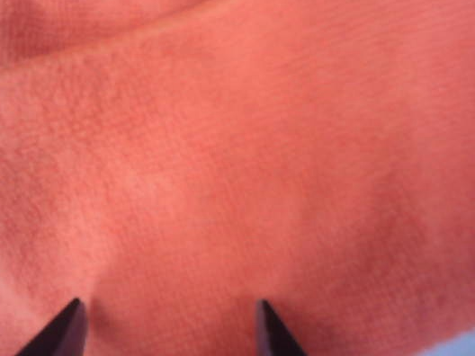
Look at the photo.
How far away from the viewer does the orange rag sit in inches? Answer: about 4.2 in
Lateral offset, tool tip to the orange rag in inches? Answer: 0.4 in to the right
